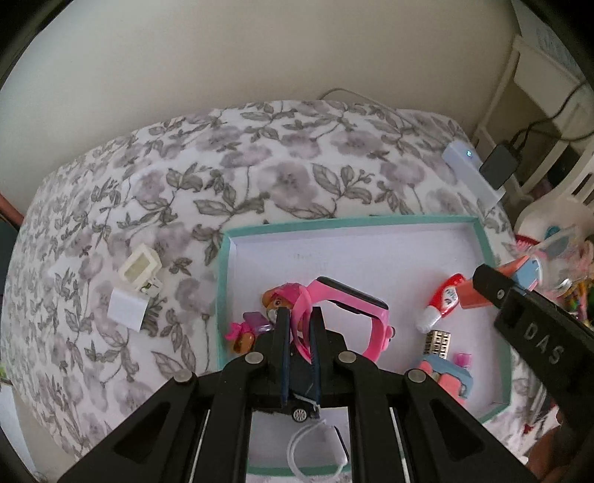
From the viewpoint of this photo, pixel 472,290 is 13cm away.
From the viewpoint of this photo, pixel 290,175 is 27cm away.
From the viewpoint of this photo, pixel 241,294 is 22cm away.
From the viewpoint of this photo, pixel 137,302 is 19cm away.
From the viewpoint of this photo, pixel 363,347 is 19cm away.
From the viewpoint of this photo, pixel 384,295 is 21cm away.
